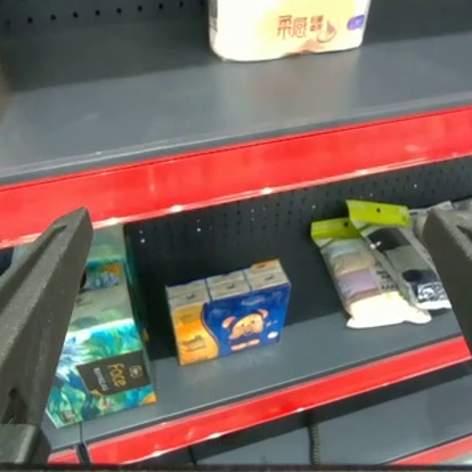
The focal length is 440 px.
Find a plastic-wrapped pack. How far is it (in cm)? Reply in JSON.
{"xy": [378, 306], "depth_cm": 68.1}
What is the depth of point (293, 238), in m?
0.828
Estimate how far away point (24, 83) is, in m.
0.397
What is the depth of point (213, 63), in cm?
42.2
